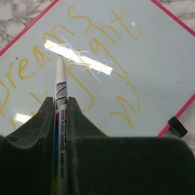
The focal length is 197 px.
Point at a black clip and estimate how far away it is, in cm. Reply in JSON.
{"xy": [178, 126], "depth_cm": 29.4}
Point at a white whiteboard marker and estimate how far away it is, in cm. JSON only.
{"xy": [59, 80], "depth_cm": 15.2}
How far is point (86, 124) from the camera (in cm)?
9.2
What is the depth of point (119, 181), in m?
0.03
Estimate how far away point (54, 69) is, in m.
0.32
